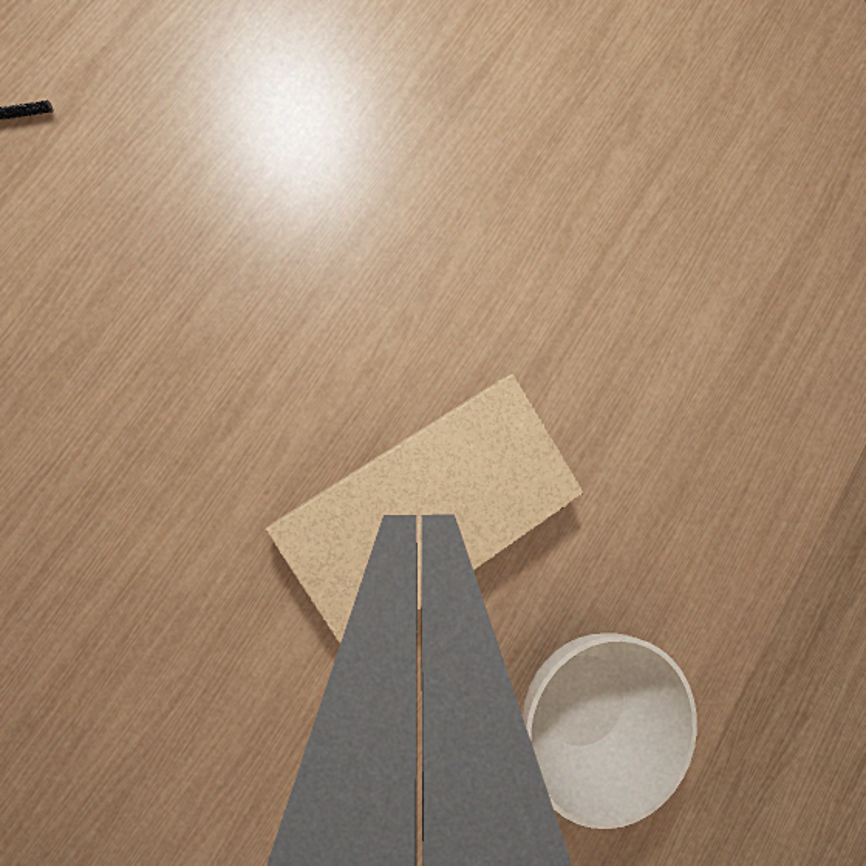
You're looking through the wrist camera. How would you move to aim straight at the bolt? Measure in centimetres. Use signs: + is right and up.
[-21.2, 8.0]
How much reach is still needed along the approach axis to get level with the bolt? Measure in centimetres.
25.6
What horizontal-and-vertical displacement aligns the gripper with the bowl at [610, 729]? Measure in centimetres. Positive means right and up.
[11.9, -26.0]
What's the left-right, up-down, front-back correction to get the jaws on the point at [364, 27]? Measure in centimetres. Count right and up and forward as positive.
[-3.3, 12.7, 33.1]
